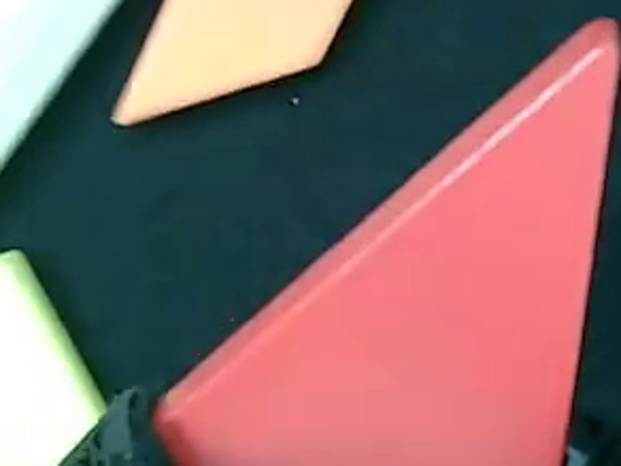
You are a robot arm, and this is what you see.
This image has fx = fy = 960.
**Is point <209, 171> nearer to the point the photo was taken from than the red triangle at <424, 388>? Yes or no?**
no

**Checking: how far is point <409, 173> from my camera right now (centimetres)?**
17.5 centimetres

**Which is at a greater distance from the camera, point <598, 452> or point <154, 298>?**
point <154, 298>

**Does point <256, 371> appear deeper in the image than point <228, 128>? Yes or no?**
no

